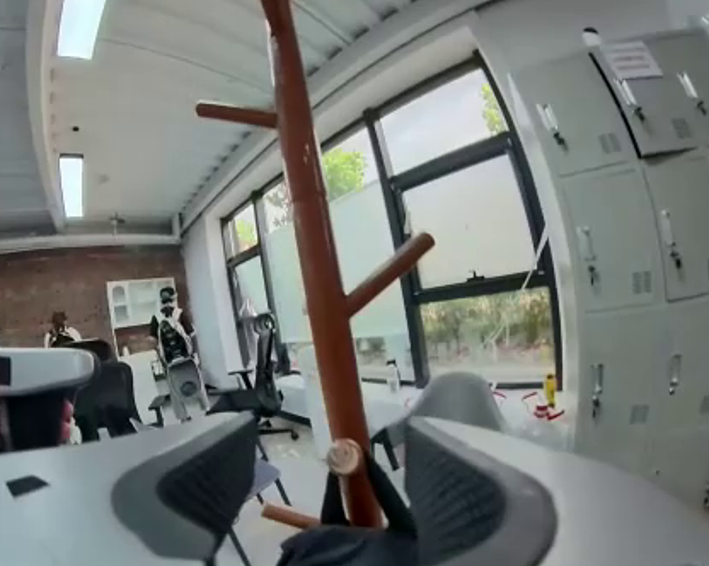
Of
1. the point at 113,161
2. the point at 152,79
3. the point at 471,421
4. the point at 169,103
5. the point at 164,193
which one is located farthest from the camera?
the point at 164,193

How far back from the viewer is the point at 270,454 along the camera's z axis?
73.35 inches

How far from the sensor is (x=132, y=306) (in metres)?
2.884

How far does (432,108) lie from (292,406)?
290.0 cm

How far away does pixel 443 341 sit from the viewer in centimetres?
176.6

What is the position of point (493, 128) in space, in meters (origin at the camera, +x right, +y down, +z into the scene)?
(0.909, -0.994, 1.436)

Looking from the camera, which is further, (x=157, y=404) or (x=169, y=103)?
(x=169, y=103)

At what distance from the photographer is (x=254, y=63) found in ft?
4.898

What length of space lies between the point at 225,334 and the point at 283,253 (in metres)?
1.554

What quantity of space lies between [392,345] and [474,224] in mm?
1077

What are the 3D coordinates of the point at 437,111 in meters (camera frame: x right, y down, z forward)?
(0.613, -1.237, 1.645)

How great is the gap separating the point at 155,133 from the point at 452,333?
3.039 metres

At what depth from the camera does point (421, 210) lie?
5.777 ft

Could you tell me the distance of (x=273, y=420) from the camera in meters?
2.483

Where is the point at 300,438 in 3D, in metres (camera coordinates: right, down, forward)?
(-0.475, 1.432, 2.099)

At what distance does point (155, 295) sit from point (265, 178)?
245.7cm

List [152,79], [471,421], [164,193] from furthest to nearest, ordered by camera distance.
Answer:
[164,193], [152,79], [471,421]

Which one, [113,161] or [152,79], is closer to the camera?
[152,79]

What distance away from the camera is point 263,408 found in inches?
70.52

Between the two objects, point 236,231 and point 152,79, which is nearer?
point 152,79

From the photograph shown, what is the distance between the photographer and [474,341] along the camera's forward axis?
64.76 inches

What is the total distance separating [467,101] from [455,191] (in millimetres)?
664

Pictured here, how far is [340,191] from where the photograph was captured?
86.55 inches
